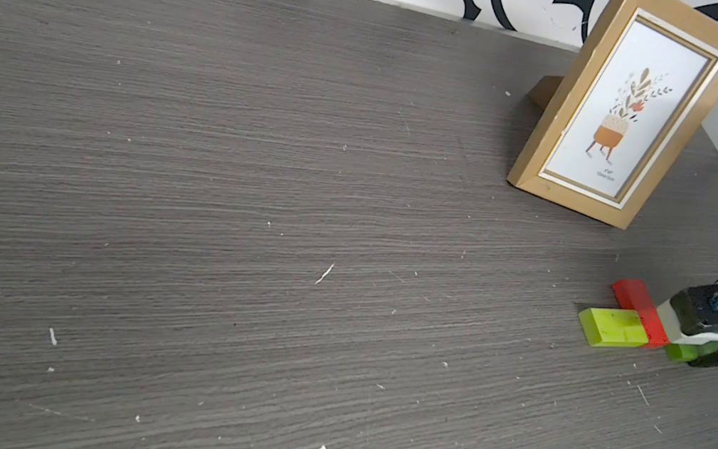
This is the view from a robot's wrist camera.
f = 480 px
What is the depth value of point x=380, y=315?
A) 14.6 in B) 26.5 in
Answer: A
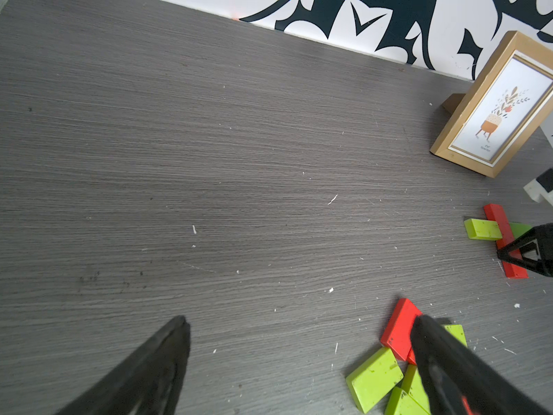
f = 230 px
What is the depth value of point x=108, y=51?
A) 8.1 in B) 13.6 in
Answer: B
